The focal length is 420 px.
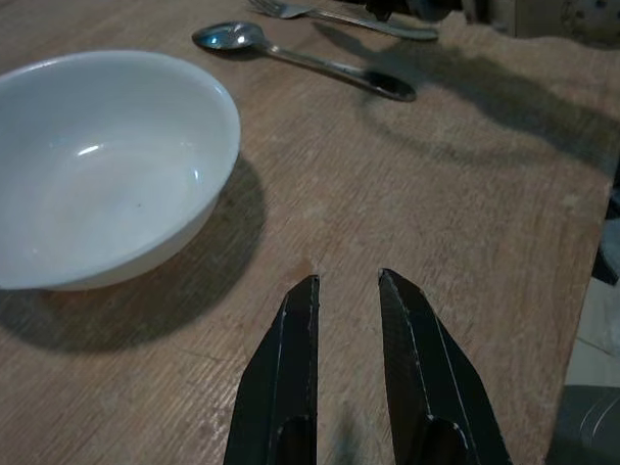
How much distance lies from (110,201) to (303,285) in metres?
0.16

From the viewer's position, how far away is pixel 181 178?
22.8 centimetres

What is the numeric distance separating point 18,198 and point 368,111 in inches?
8.12

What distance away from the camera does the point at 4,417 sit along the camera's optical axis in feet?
0.54

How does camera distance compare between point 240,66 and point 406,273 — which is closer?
point 406,273

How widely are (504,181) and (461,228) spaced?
4.7cm

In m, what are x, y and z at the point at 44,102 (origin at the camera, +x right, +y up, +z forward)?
(-0.143, 0.070, 0.226)

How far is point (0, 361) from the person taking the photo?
17.8 centimetres

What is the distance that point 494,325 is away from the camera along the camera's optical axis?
0.620 feet

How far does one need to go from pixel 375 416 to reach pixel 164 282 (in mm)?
113

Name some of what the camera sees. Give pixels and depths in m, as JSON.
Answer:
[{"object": "bowl", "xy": [86, 164], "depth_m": 0.231}]

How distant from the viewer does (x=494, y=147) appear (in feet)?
0.85

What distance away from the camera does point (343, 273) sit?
204mm

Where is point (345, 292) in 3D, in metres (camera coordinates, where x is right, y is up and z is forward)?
(0.017, -0.029, 0.198)

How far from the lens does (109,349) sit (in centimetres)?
18.1

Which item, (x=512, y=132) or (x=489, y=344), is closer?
(x=489, y=344)

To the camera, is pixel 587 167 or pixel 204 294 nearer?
pixel 204 294

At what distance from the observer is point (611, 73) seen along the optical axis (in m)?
0.31
